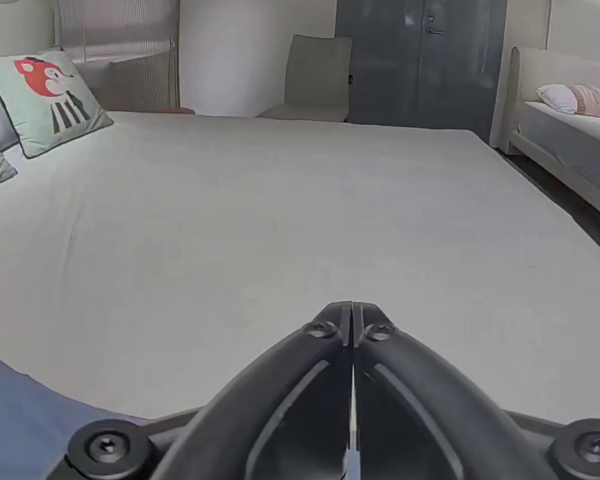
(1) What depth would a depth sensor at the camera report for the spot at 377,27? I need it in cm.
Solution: The depth is 234.9cm.
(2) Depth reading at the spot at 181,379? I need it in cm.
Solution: 35.3cm or so.
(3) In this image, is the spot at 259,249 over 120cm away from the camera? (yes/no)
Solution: No.
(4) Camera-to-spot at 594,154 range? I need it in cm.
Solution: Depth: 140.7cm.
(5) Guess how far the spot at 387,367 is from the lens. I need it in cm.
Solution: 8.4cm from the camera.
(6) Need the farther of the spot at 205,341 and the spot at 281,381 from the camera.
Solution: the spot at 205,341
